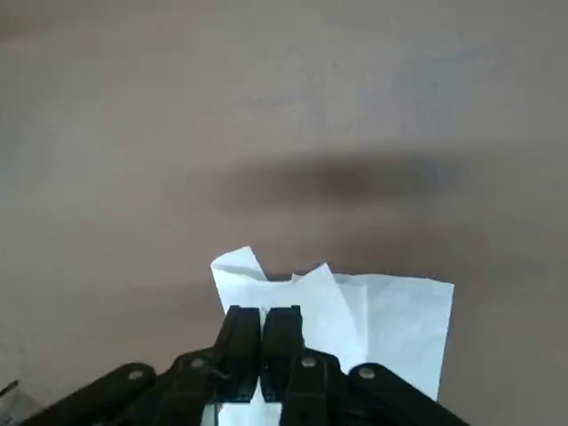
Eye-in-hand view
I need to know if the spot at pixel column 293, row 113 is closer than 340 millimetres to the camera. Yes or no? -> Yes.
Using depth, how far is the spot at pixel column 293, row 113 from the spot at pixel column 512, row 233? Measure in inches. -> 5.8 inches.
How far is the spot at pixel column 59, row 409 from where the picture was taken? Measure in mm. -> 82 millimetres.
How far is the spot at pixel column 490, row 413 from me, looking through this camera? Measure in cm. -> 22.5 centimetres.
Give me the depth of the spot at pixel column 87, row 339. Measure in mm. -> 269 millimetres.
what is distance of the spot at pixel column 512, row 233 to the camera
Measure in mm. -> 198 millimetres.
